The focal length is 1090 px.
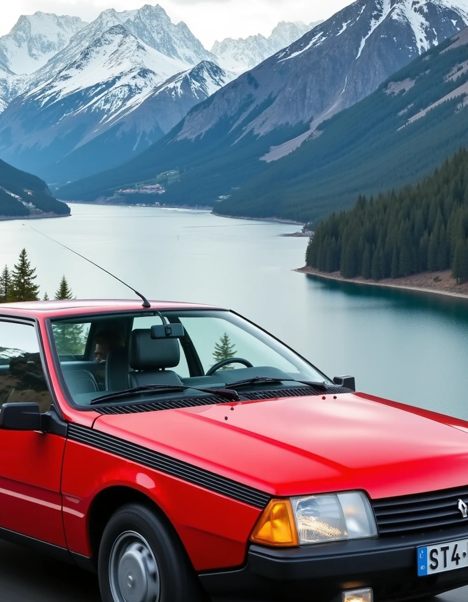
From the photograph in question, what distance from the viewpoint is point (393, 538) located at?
4.15m

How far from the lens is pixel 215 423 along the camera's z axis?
15.4ft

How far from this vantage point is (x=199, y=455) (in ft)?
14.4

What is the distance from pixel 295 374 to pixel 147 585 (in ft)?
5.43

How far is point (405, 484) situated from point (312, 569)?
1.71 feet

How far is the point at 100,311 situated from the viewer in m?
5.67

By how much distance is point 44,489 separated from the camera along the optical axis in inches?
199

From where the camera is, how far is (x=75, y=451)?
490cm

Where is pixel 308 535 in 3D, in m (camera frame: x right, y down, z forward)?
(0.28, 0.88, 4.06)

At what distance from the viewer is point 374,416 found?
16.6 ft

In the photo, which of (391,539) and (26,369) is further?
(26,369)

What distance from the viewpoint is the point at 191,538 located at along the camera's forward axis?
4.30 metres

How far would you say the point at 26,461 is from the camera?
17.1 ft

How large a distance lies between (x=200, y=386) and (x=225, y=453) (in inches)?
43.9

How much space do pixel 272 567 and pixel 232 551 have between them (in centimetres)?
20

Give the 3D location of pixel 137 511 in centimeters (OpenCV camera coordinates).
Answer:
(-40, 88, 453)

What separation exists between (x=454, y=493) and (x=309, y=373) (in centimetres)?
165

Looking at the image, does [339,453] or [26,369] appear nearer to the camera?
[339,453]

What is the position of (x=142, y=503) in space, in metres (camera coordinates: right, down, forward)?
(-0.38, 0.85, 4.57)

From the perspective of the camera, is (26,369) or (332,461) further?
(26,369)

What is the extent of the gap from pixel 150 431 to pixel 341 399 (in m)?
1.15
